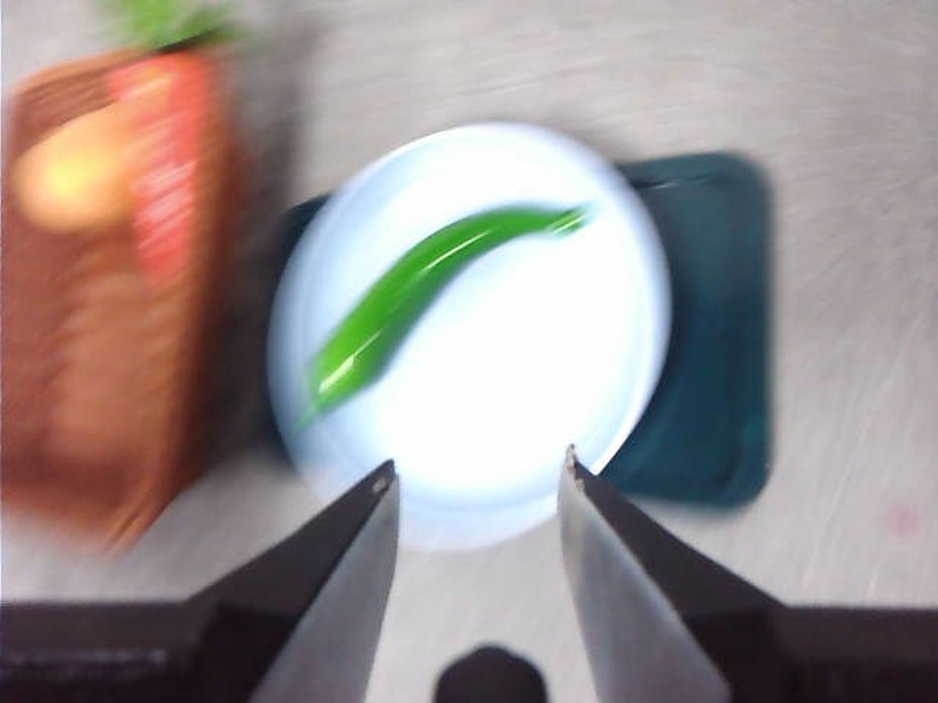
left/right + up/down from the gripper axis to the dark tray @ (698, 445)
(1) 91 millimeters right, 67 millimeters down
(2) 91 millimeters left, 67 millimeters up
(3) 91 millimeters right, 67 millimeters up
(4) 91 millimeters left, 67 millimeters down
(1) 91 millimeters right, 67 millimeters down
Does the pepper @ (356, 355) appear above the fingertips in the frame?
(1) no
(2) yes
(2) yes
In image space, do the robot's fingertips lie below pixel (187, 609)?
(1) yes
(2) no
(2) no
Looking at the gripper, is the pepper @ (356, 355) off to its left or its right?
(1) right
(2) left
(2) left
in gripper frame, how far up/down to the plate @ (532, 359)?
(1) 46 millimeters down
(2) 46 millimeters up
(1) 46 millimeters down
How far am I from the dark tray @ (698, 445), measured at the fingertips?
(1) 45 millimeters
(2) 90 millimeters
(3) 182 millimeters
(3) 182 millimeters
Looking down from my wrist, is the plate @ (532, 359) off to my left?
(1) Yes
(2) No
(2) No
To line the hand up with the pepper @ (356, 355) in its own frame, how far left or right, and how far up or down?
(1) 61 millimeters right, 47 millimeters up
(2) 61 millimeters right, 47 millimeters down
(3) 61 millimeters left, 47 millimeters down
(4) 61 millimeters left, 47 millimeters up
(3) 61 millimeters left, 47 millimeters down
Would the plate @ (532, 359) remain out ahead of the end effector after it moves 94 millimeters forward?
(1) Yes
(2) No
(1) Yes
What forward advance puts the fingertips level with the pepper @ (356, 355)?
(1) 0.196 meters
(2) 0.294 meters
(1) 0.196 meters
